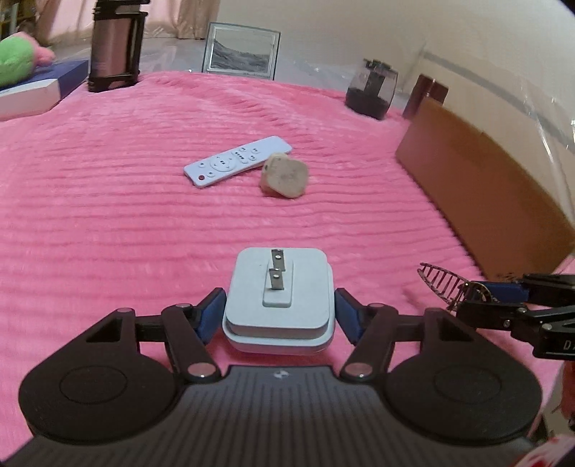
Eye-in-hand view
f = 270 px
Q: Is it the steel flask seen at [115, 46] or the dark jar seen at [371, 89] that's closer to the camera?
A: Looks like the steel flask.
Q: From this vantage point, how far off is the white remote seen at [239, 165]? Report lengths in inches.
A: That's 12.2 in.
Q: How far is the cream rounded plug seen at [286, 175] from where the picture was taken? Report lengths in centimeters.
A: About 29.1 cm from the camera.
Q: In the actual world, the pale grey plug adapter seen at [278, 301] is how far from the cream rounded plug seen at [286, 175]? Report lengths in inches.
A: Just about 7.4 in.
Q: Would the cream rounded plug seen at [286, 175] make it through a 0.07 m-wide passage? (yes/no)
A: Yes.
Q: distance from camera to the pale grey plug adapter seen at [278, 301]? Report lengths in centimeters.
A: Around 12.8 cm.
